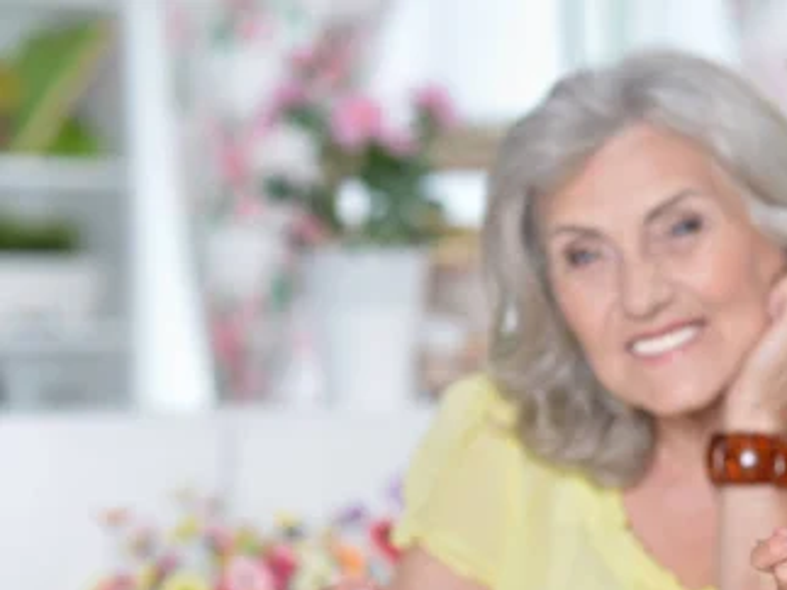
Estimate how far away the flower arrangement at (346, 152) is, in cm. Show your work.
Edges: (330, 32), (330, 241)
Real size: about 21.6 cm
Size in pixels = 241 - 32 = 209 px
Focal length: about 3240 px
Depth = focal length * real size / size in pixels = 3240 * 21.6 / 209 = 334.9 cm
